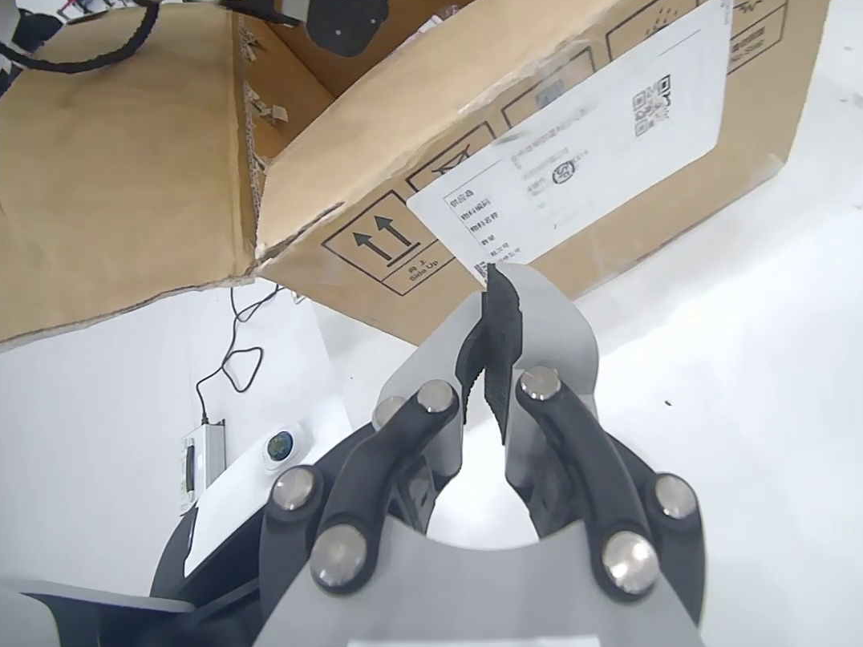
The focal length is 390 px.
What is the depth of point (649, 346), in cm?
21.9
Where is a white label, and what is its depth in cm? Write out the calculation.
Position in the image: (642, 116)
Edges: (448, 247), (728, 61)
Apparent size = √((728 - 448)² + (247 - 61)²) = 336 px
Real size ≈ 12.8 cm
Depth = focal length · real size / apparent size = 390 · 12.8 / 336 = 14.9 cm
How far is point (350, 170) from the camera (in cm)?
13.1
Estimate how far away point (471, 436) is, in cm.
25.0
